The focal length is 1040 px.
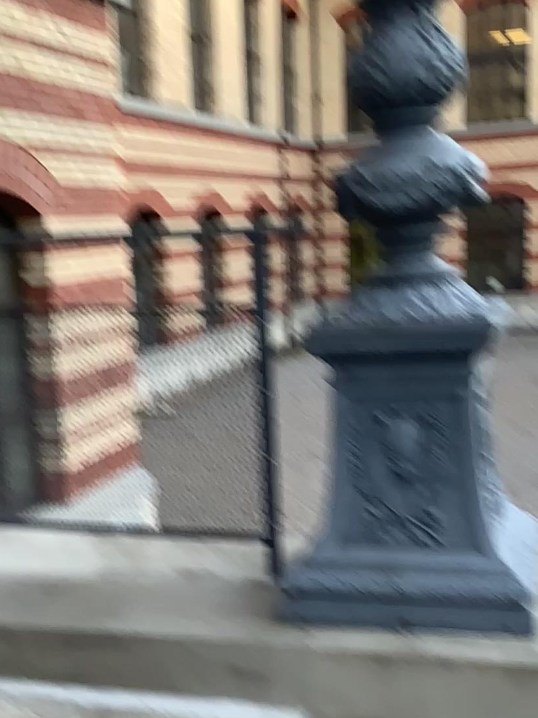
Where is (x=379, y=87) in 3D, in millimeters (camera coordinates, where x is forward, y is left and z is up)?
(2542, -266, 651)

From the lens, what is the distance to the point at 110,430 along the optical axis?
306 centimetres

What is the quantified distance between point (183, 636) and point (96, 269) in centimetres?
107

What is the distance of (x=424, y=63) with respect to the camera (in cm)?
252

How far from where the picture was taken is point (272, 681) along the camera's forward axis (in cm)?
253

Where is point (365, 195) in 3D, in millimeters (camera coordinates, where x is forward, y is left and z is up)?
(2531, -231, 393)

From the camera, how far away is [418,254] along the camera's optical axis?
8.46 feet

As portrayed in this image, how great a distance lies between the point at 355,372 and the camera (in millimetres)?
2607

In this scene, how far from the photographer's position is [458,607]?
2470 millimetres

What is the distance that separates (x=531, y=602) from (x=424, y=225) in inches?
37.1

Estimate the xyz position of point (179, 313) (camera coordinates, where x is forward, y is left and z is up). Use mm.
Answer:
(2912, 252, 128)

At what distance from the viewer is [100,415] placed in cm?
306

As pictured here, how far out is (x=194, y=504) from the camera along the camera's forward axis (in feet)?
9.95

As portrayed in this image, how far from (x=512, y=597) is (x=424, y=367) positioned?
0.59 meters

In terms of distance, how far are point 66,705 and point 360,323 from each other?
3.88 feet

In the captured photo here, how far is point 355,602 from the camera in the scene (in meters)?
2.55
